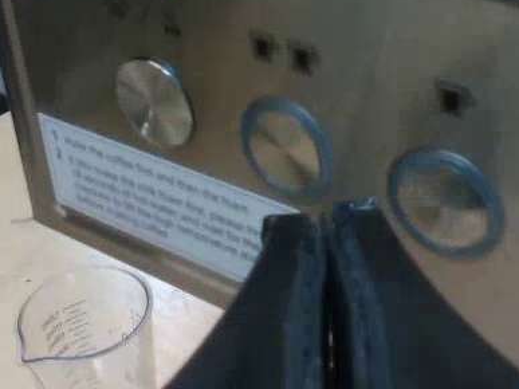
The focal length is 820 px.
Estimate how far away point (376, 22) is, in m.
0.125
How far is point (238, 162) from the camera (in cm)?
15.4
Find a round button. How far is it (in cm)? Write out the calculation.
Position in the image: (152, 97)
Endpoints: (129, 61), (181, 144)
Apparent size = sqrt((181 - 129)^2 + (144 - 61)^2) = 98 px
True size: about 1.9 cm
Distance from the camera = focal length * true size / apparent size = 820 * 1.9 / 98 = 15.9 cm
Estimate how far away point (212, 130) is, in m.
0.154
